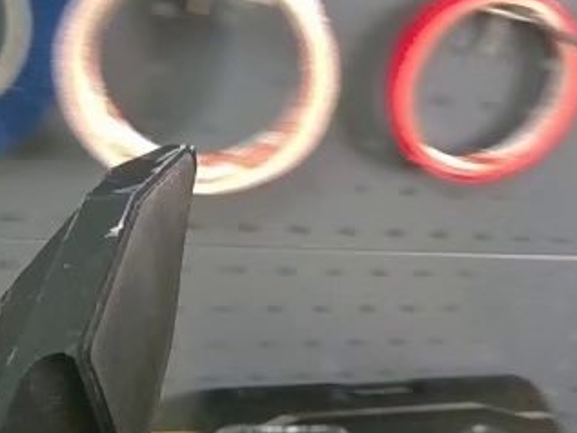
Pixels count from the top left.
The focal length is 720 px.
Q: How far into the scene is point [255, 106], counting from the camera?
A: 29.7 centimetres
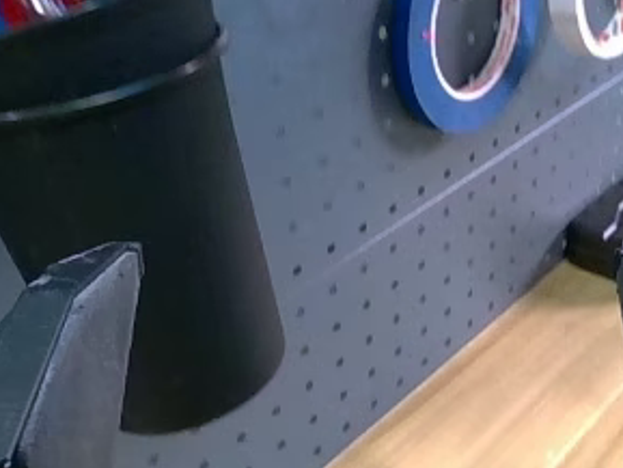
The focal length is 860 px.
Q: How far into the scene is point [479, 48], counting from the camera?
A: 47.0 centimetres
